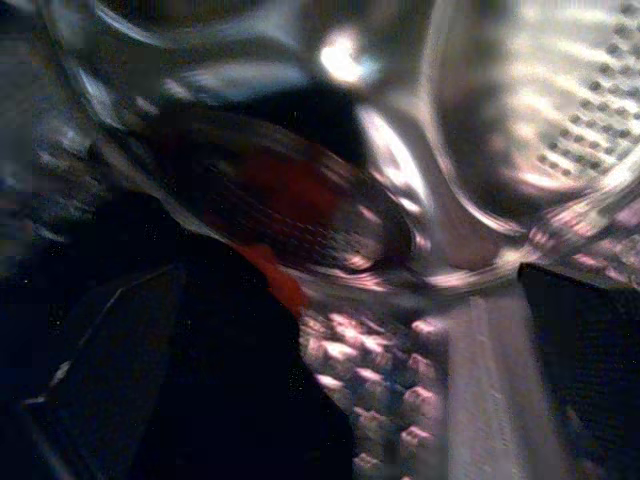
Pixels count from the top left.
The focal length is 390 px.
What's the distance from my viewpoint to the surface at [601, 380] in cm?
7.8 cm from the camera.
What's the distance from my viewpoint to the surface at [587, 299] in cm?
8.0 cm from the camera.
What's the distance from my viewpoint to the surface at [570, 330] in cm?
8.5 cm from the camera.
What's the distance from my viewpoint to the surface at [617, 439] in cm?
7.6 cm from the camera.
